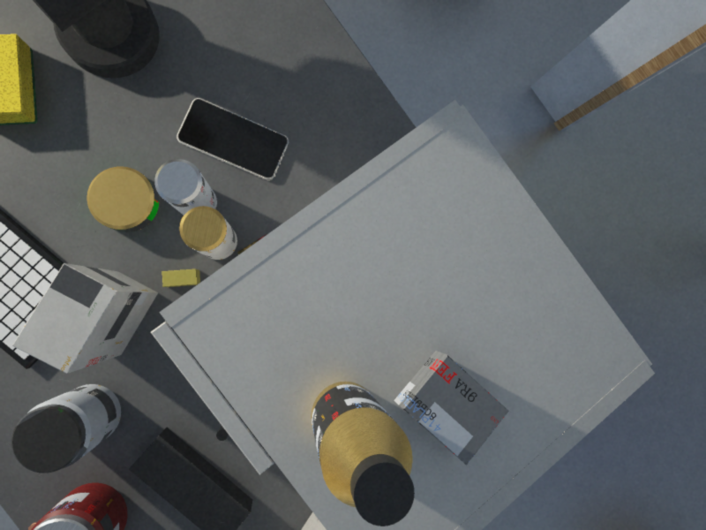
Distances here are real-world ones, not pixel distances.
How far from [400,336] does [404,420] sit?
0.069m

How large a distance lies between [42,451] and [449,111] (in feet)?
1.800

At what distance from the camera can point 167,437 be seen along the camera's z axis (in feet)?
2.097

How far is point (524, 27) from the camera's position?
1704 mm

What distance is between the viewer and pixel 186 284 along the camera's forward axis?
25.88 inches

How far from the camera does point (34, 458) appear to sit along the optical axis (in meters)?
0.527

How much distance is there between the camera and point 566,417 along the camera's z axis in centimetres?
42.0

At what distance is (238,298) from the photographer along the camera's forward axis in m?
0.389

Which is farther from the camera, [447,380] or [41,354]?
[41,354]

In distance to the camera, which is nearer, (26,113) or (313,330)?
(313,330)

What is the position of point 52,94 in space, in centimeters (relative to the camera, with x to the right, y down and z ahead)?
(-41.8, -23.6, 67.7)

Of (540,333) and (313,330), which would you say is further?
(540,333)

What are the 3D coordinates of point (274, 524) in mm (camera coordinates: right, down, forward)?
(-109, 361, 680)

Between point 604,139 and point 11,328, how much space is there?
70.73 inches

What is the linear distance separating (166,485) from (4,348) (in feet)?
0.905

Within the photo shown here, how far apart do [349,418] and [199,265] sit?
466 mm

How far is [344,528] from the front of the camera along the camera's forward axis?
388 millimetres

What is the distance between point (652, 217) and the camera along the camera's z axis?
5.652ft

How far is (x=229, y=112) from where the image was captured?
701 mm

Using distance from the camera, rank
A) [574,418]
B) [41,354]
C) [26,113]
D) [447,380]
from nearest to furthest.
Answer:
1. [447,380]
2. [574,418]
3. [41,354]
4. [26,113]

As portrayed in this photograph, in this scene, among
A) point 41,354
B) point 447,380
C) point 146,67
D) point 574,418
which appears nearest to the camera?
point 447,380

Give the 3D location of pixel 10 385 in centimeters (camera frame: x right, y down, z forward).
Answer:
(-45.4, 16.0, 64.5)

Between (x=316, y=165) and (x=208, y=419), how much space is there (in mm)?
392
